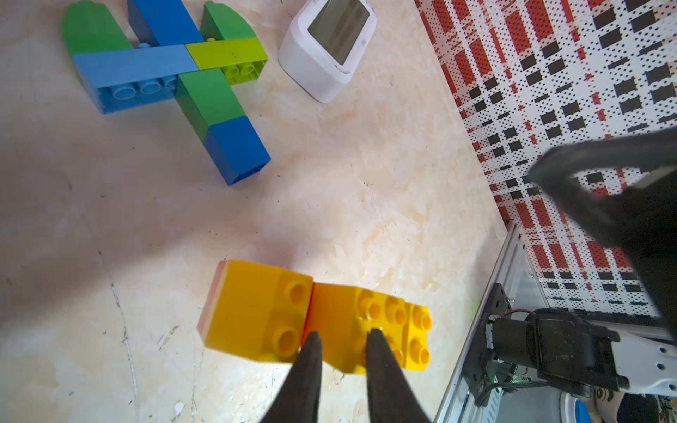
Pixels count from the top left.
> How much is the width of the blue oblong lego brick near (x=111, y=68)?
About 20 millimetres, judging by the image.
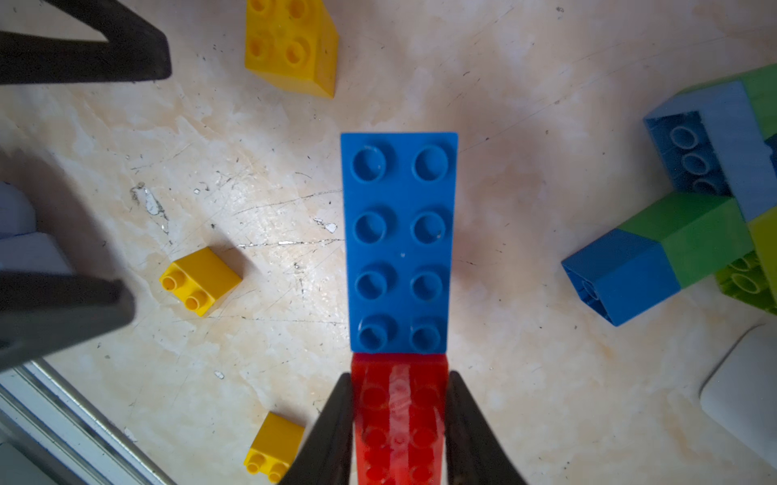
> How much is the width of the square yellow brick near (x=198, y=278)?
About 31 millimetres, judging by the image.
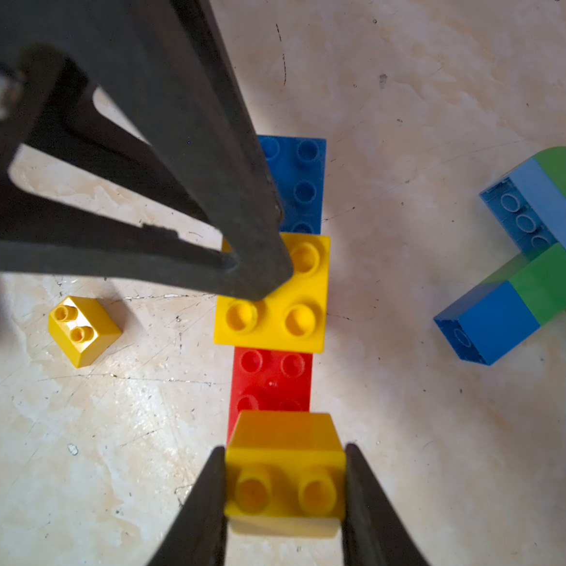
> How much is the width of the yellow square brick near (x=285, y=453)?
About 31 millimetres, judging by the image.
